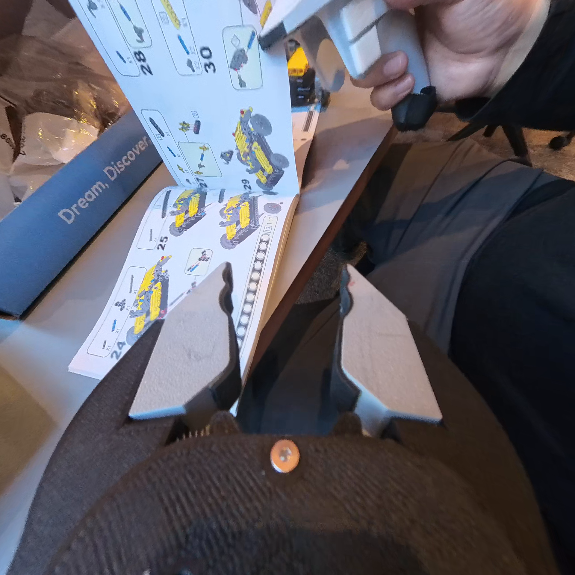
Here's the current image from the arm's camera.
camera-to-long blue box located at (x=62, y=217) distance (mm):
201
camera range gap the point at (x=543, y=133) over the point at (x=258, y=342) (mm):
1030
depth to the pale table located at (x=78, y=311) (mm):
193
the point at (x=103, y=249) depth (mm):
223
